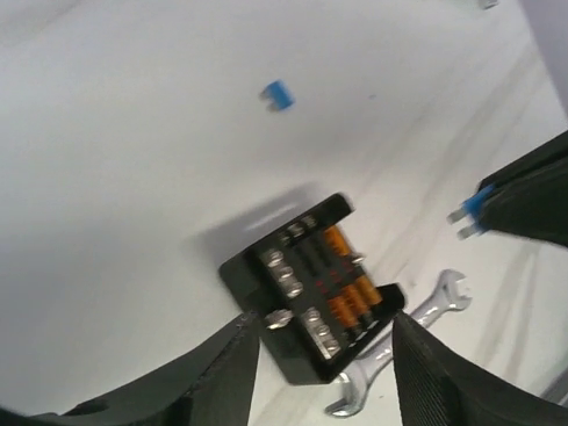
Prompt: How much distance separates the camera from the wrench in millimetres? Tell me briefly.
Response: It's about 360 millimetres away.

Prompt: Question for the scene: gripper goes 400 millimetres ahead in its facing direction — is the blue fuse at pixel [274, 93] still beyond it? (Y/N)
Response: N

Prompt: Hey, is the hand aimed at the marble to within about 45 millimetres? (Y/N)
Response: N

Prompt: How far in the gripper's pointing direction does the marble lie beyond the fingertips in millimetres? Tell me briefly.
Response: 127 millimetres along the approach axis.

Prompt: Align with the blue fuse at pixel [274, 93]: left or right? Tell me briefly.
Response: The answer is left.

